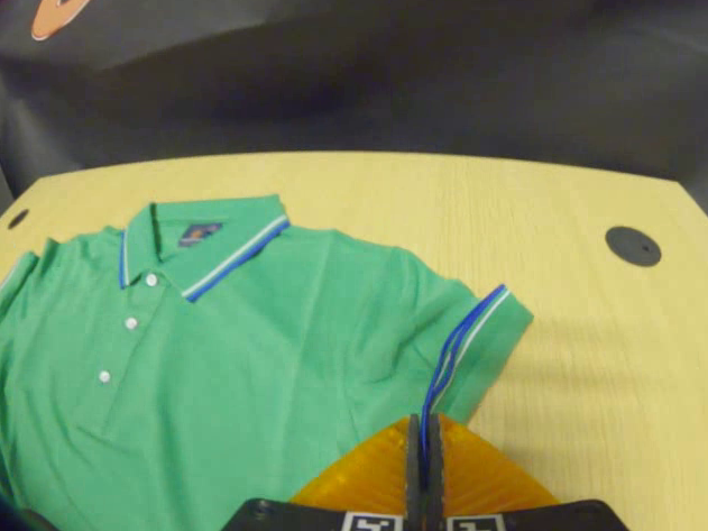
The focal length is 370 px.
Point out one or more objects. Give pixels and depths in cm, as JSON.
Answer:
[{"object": "pale wooden bench", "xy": [662, 376], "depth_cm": 14.6}, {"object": "green short-sleeved polo shirt", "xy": [213, 376], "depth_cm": 18.4}]

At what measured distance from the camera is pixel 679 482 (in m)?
0.09

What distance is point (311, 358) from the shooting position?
0.643 feet

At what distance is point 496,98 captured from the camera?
1.063 ft

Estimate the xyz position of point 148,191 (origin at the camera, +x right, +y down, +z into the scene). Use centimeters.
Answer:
(-25.3, -9.7, 37.5)

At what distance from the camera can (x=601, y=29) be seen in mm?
214

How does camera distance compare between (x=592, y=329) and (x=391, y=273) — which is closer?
(x=592, y=329)

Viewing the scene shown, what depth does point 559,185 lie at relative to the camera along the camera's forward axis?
31.8cm

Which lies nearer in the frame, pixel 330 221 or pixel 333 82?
pixel 330 221

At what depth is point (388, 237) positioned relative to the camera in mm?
272

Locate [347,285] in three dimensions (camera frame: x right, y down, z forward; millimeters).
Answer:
(-5, 15, 231)

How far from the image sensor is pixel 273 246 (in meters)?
0.27

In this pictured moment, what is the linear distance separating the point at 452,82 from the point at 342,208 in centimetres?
19.6

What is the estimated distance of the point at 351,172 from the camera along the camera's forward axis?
35.8 centimetres

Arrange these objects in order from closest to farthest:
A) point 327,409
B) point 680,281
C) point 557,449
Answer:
point 557,449 < point 327,409 < point 680,281

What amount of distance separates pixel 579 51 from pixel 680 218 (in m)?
0.23

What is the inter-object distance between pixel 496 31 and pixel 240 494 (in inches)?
17.43

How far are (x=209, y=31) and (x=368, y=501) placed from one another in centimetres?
49.6
